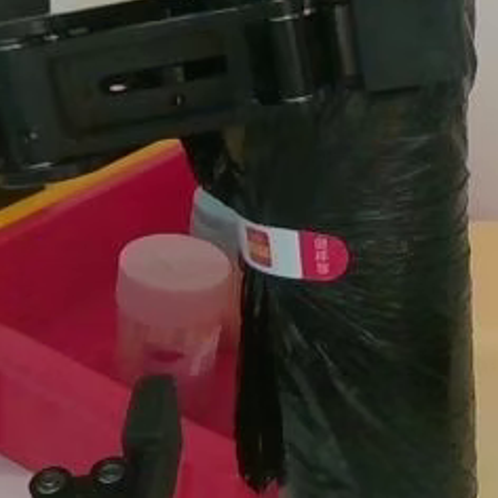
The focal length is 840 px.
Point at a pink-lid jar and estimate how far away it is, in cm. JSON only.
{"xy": [174, 281], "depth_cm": 36.1}
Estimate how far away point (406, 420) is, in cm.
16.1
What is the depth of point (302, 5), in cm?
13.2
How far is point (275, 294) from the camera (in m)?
0.159
